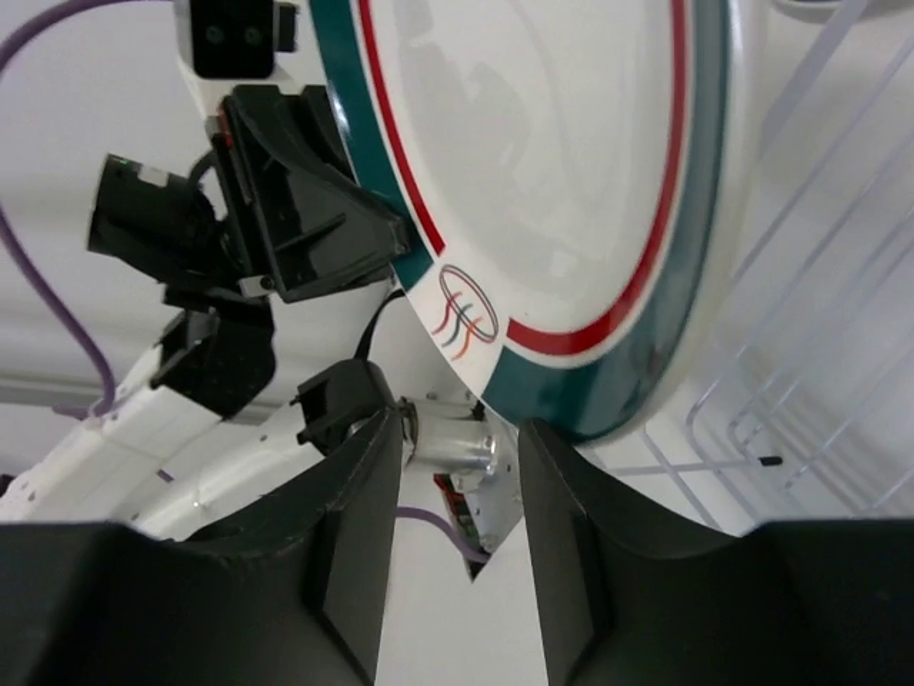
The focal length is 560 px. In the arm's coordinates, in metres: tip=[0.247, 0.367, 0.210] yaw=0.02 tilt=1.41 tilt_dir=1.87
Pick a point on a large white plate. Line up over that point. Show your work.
Large white plate: pixel (531, 206)
Going straight down, the gripper lands at: (866, 490)
Error right in the picture: about 0.023 m, after correcting for the viewing angle (in raw pixels, the point is left of the landing spot)
Error up in the picture: about 0.062 m
Picture right, in the arm's axes = (cos(yaw), sin(yaw)) = (cos(0.02), sin(0.02)) = (1.000, 0.020)
Picture up, in the arm's axes = (-sin(yaw), cos(yaw)) = (-0.020, 1.000)
Move = error right * picture right + error up * picture up = 0.023 * (1.000, 0.020) + 0.062 * (-0.020, 1.000) = (0.022, 0.062) m
Target = tip + move = (0.247, 0.367) + (0.022, 0.062) = (0.269, 0.429) m
Distance to move = sqrt(0.022^2 + 0.062^2) = 0.066 m
Already lined up (within 0.02 m)? 0.066 >= 0.02, so no
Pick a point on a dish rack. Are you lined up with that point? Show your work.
Dish rack: pixel (789, 422)
Going straight down, the gripper lands at: (866, 490)
Error right in the picture: about -0.027 m
Error up in the picture: about 0.039 m
Picture right, in the arm's axes = (cos(yaw), sin(yaw)) = (cos(0.02), sin(0.02)) = (1.000, 0.020)
Picture up, in the arm's axes = (-sin(yaw), cos(yaw)) = (-0.020, 1.000)
Move = error right * picture right + error up * picture up = -0.027 * (1.000, 0.020) + 0.039 * (-0.020, 1.000) = (-0.028, 0.038) m
Target = tip + move = (0.247, 0.367) + (-0.028, 0.038) = (0.219, 0.405) m
Distance to move = sqrt((-0.028)^2 + 0.038^2) = 0.047 m
Lined up (within 0.02 m)? 0.047 >= 0.02, so no
